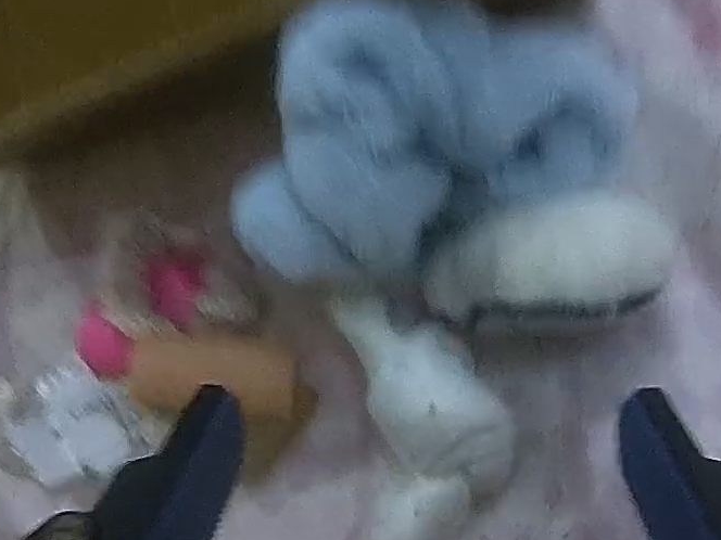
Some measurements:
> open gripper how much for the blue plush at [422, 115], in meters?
Something like 0.061m.
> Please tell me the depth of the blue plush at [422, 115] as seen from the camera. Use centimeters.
About 12.5cm.
